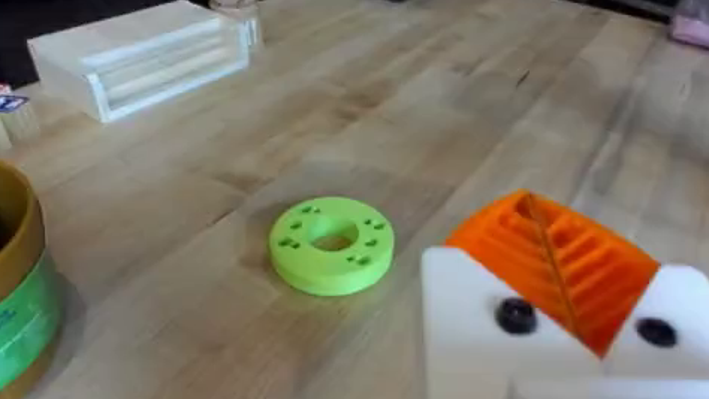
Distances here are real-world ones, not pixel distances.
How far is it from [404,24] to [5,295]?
2.137ft

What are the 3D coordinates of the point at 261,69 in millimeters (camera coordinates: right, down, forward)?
(-112, -157, 662)

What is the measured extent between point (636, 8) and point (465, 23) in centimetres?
139.2

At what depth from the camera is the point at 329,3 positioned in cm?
85.3

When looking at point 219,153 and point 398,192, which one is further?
point 219,153

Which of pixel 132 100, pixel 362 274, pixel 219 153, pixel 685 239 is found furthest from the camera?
pixel 132 100

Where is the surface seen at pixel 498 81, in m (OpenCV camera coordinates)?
(0.178, -0.145, 0.655)

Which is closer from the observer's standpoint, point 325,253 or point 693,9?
point 325,253

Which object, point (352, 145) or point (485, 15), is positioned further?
point (485, 15)

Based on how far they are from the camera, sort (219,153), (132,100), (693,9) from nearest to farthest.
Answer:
(219,153)
(132,100)
(693,9)

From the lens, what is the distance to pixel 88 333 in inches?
13.99

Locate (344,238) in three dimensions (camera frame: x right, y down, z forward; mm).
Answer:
(-7, 29, 415)

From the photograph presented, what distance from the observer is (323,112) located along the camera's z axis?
0.583 m

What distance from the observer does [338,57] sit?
696mm

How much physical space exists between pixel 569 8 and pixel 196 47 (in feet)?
2.026

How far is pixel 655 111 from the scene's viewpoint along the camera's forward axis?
607 mm

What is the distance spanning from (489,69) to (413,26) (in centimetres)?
16.6

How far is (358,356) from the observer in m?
0.341

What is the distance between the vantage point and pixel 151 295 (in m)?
0.380

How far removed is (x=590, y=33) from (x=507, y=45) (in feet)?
0.503

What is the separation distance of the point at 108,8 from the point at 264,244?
10.873 ft

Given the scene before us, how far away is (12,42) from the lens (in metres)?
2.803

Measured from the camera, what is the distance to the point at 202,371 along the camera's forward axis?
333 millimetres
